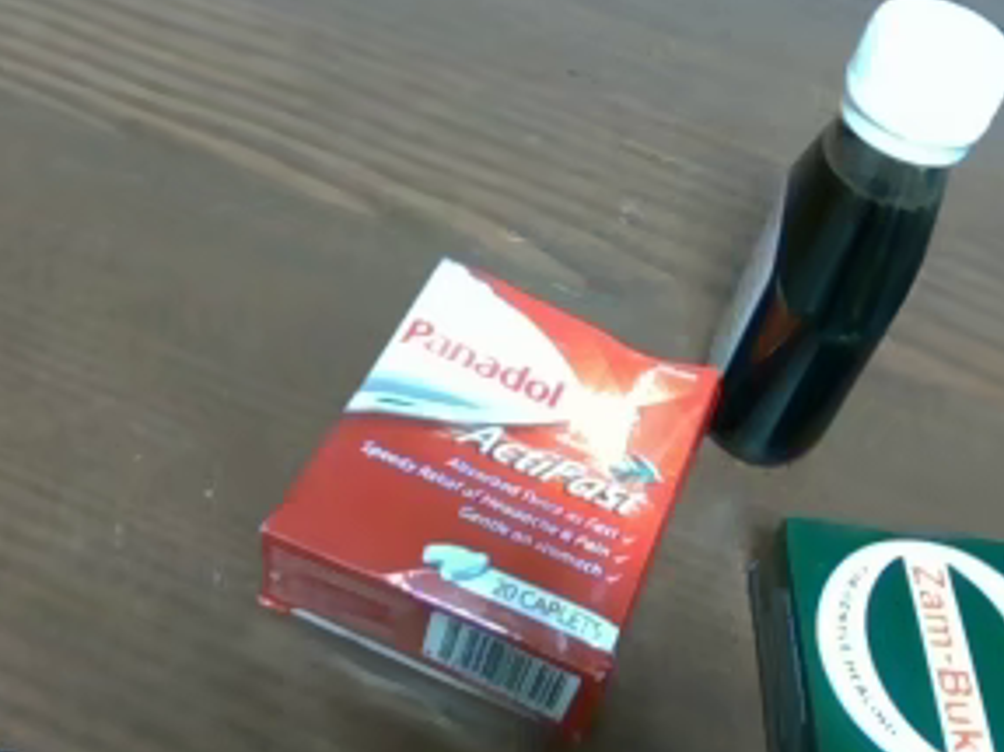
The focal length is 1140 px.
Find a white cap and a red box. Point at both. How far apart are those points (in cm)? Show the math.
White cap: at (932, 61), depth ~ 21.9 cm
Red box: at (467, 526), depth ~ 22.3 cm
Difference across the image ~ 12.8 cm
Depth difference = 22.3 - 21.9 = 0.4 cm
Straight-line distance = sqrt(difference across the image**2 + depth difference**2) = sqrt(12.8**2 + 0.4**2) = 12.8 cm
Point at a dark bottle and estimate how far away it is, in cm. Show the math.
Position in the image: (837, 250)
Edges: (738, 457), (958, 8)
Apparent size = sqrt((958 - 738)**2 + (457 - 8)**2) = 500 px
Actual size ~ 11.4 cm
Depth = focal length * actual size / apparent size = 1140 * 11.4 / 500 = 26.0 cm
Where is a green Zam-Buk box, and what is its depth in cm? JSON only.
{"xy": [932, 743], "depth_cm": 22.0}
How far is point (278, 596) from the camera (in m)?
0.230
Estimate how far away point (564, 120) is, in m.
0.364
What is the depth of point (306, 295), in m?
0.293
